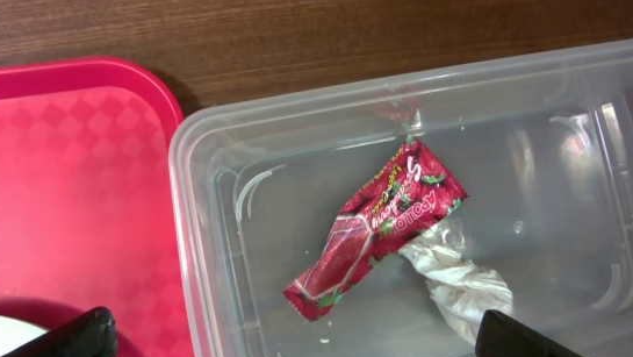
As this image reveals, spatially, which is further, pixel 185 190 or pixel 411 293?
pixel 411 293

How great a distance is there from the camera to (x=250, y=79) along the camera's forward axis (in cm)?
25.7

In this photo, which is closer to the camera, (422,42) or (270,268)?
(270,268)

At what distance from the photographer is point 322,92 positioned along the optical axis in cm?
16.9

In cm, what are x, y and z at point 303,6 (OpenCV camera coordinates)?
(-0.9, -12.2, 27.1)

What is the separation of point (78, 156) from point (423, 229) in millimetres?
225

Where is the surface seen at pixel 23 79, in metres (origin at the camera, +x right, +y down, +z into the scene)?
(-0.174, -0.059, 0.215)

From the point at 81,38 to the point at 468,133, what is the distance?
27.3 cm

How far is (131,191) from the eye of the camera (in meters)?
0.23

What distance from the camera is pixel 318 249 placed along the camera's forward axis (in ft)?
0.83

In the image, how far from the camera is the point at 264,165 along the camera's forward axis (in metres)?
0.25

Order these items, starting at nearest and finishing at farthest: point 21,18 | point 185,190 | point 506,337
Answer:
point 506,337 < point 185,190 < point 21,18

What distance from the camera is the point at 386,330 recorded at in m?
0.26

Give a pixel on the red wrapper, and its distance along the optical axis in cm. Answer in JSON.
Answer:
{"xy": [375, 229], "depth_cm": 24.4}

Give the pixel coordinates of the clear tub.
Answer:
[208,214]

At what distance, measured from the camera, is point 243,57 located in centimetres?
25.7

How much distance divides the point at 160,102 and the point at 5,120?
9.4 centimetres

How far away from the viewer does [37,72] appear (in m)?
0.21

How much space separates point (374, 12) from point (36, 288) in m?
0.29
